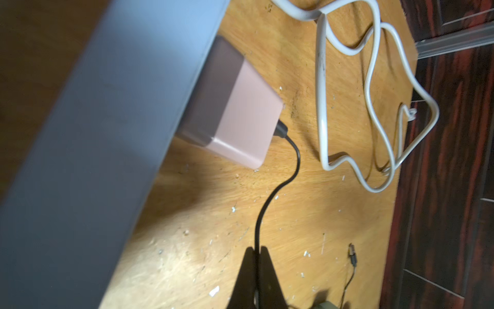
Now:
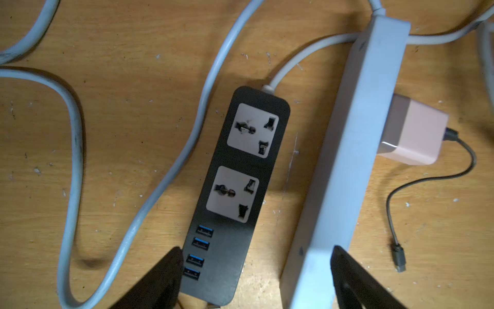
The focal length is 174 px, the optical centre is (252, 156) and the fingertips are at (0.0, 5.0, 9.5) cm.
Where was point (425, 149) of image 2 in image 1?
[252, 146]
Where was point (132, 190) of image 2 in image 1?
out of view
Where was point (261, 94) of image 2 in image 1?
out of view
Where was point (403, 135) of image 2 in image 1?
[223, 120]
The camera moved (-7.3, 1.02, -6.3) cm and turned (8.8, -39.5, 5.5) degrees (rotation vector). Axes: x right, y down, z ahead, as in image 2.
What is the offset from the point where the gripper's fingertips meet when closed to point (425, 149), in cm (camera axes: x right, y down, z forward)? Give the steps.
Same point in image 1: (252, 146)
Lens distortion: small
With the camera's turn undone = (252, 146) rotated by (-8.8, 39.5, -5.5) degrees = (396, 168)
Disparity in x = 396 - 425 = -29 px
Pixels from centre = 396 - 252 = 144 px
Depth = (focal length * move right - pixels from centre * move ahead) / disparity = (174 * (-7.3) - 144 * (-6.3)) / (-29) = (-1270.2 - (-907.2)) / (-29) = -363 / (-29) = 12.5 cm
Right of the camera = (x - centre x) * depth / focal length = (425 - 252) * 12.5 / 174 = 12.4 cm
Down from the camera = (y - centre y) * depth / focal length = (149 - 156) * 12.5 / 174 = -0.5 cm
From the fingertips = (right, down, depth) - fingertips = (12.4, -0.5, 12.5) - (0.0, 5.0, 9.5) = (12.4, -5.5, 3.0) cm
If I closed now, would that point be between the fingertips? no
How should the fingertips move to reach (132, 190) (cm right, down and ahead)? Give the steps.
Same point in image 1: out of view, so can't triangulate
Depth by eye ~ 16.4 cm
Right of the camera ~ -11.4 cm
Down from the camera ~ 3.0 cm
From the fingertips = (right, down, depth) - fingertips = (-11.4, 3.0, 16.4) - (0.0, 5.0, 9.5) = (-11.4, -2.0, 6.9) cm
If I closed now, would that point be between the fingertips? no
